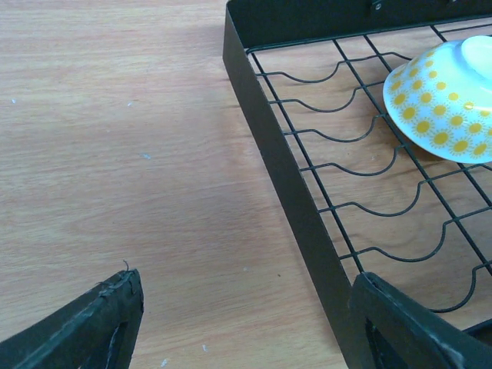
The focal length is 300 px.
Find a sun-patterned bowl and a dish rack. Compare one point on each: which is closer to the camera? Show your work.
Sun-patterned bowl: pixel (438, 94), depth ≈ 23.5 cm
Dish rack: pixel (267, 27), depth ≈ 28.1 cm
Compare the depths: 23.5 < 28.1
Closer: sun-patterned bowl
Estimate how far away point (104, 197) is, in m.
0.23
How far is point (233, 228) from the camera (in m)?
0.23
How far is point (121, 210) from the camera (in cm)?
23.0
